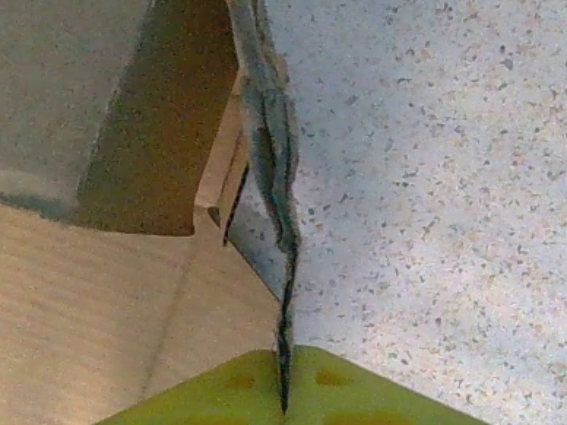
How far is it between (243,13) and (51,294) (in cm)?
22.1

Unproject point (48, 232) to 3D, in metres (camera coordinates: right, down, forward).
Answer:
(-0.104, 0.009, 0.254)

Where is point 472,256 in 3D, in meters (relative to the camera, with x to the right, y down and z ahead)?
(0.086, 0.019, 0.262)

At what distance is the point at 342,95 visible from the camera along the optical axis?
24.7cm

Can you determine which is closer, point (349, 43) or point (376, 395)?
point (376, 395)

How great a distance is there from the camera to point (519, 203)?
0.846 feet

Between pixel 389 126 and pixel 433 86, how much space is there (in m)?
0.03

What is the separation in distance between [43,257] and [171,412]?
0.676 feet

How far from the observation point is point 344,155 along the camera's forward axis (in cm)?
25.2

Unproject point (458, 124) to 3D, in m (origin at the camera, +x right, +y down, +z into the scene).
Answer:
(0.077, -0.039, 0.251)

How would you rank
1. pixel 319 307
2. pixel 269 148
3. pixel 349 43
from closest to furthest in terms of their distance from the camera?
pixel 269 148, pixel 349 43, pixel 319 307

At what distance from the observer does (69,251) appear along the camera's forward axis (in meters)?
0.26

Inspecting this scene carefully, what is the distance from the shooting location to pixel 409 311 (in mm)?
266

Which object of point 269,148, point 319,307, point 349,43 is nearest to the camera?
point 269,148

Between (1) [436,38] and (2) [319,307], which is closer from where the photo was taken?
(1) [436,38]

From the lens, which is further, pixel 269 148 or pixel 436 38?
pixel 436 38

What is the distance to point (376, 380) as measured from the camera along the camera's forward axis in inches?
3.16

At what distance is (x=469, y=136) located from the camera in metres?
0.25

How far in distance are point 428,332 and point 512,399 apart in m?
0.05

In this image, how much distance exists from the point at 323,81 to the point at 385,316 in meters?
0.11

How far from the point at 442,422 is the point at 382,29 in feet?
0.67

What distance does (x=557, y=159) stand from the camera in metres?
0.26

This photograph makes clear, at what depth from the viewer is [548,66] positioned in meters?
0.25
